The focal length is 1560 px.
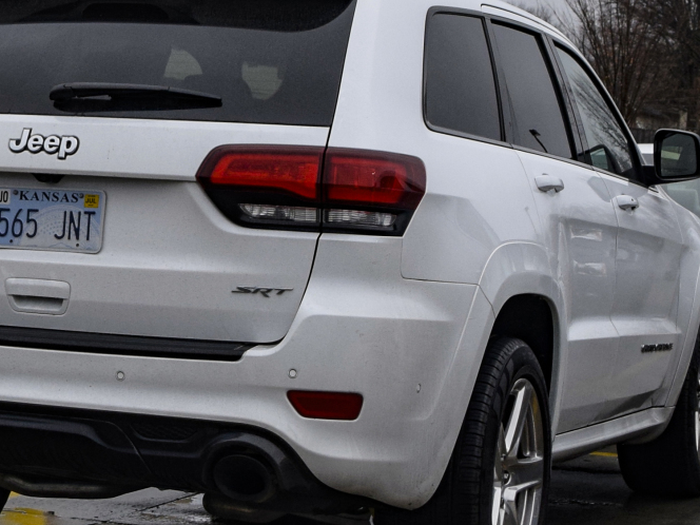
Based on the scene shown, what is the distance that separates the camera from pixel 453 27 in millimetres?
4851

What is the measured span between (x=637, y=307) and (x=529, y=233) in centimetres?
137

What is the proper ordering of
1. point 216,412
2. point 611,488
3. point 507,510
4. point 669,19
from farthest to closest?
point 669,19
point 611,488
point 507,510
point 216,412

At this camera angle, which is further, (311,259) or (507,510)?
(507,510)

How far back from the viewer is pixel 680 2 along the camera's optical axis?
56.4 meters

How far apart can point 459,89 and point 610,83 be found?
24767mm

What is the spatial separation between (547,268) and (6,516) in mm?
2330

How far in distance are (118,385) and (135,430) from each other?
0.41 ft

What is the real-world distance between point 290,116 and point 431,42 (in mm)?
737

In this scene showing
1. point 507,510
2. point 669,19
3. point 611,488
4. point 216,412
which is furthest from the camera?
point 669,19

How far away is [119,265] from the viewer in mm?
4024

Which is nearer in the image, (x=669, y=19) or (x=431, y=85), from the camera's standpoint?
(x=431, y=85)

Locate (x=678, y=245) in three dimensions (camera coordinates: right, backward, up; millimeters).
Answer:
(1346, -6537, 72)

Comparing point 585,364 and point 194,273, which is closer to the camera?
point 194,273

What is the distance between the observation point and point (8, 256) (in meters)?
4.12

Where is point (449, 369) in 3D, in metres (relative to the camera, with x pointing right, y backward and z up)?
(0.26, -4.12, -0.28)

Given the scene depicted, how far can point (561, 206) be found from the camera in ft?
16.7

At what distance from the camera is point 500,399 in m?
4.41

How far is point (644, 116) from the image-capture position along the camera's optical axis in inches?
1436

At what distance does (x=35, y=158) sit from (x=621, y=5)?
87.4 ft

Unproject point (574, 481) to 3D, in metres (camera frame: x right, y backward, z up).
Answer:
(1.04, -7.36, -1.02)

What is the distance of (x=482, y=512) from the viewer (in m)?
4.36

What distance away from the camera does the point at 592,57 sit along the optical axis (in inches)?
1182
